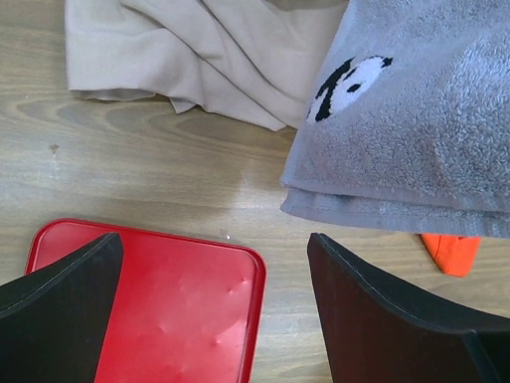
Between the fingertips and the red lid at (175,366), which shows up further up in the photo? the fingertips
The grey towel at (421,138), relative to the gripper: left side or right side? right
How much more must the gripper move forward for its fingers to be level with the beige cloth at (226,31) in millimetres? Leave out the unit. 220
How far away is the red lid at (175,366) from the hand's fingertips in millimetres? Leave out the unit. 212
